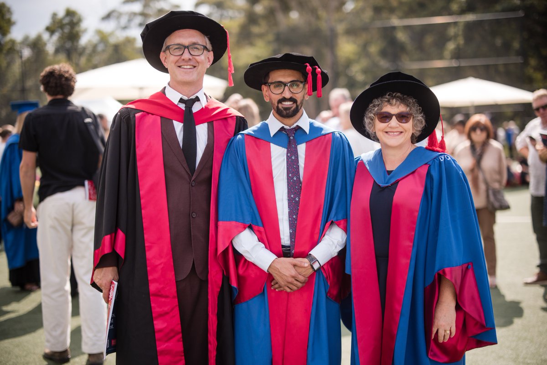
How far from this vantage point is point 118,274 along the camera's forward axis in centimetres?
284

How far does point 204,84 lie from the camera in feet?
22.9

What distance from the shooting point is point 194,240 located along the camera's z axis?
8.89ft

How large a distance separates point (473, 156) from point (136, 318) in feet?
14.8

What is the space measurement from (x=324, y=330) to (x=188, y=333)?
2.61ft

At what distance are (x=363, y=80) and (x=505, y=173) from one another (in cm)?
1849

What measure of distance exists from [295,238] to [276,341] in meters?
0.58

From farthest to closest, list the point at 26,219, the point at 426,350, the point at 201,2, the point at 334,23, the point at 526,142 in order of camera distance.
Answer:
the point at 201,2
the point at 334,23
the point at 526,142
the point at 26,219
the point at 426,350

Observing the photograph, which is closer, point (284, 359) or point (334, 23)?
point (284, 359)

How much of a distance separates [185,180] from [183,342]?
945 millimetres

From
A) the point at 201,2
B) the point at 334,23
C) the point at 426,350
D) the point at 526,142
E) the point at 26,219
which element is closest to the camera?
the point at 426,350

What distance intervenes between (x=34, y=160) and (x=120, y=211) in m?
1.48

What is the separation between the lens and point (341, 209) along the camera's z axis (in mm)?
2740

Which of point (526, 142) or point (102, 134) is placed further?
point (526, 142)

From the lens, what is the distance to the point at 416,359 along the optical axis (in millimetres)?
2508

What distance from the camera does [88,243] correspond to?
3818mm

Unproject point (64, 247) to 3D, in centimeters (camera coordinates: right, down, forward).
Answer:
(-165, 51, 378)

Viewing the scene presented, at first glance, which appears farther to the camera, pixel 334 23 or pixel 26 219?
pixel 334 23

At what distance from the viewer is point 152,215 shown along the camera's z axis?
2738mm

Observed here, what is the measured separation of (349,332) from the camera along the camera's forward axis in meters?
4.39

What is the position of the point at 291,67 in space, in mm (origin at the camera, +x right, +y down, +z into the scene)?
(104, -664, 2760)

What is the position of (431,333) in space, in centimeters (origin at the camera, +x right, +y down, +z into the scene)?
(82, 78, 247)

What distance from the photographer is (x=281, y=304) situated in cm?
271
